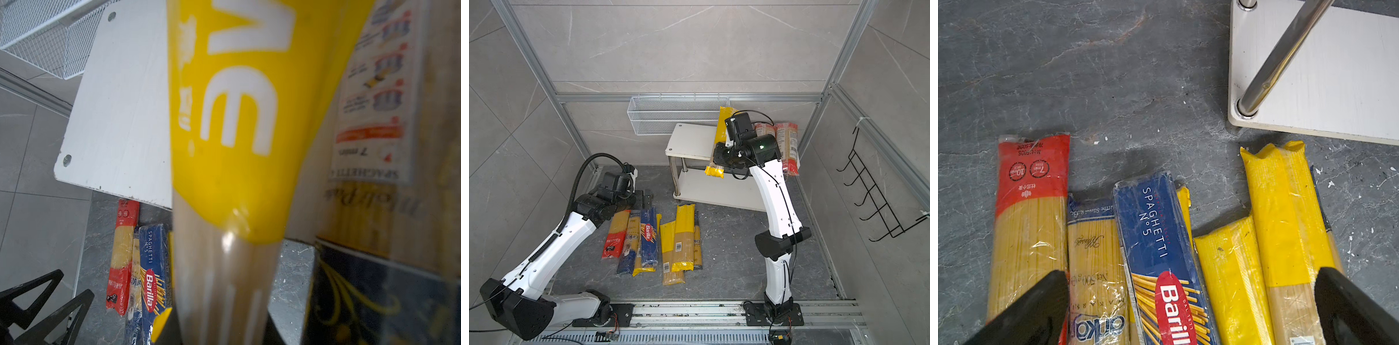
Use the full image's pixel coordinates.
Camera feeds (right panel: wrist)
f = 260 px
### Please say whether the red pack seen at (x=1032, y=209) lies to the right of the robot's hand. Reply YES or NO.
NO

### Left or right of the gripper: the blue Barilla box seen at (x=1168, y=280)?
left

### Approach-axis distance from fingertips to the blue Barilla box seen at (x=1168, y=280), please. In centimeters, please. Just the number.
10.8

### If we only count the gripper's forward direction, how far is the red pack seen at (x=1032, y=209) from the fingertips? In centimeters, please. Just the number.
16.6

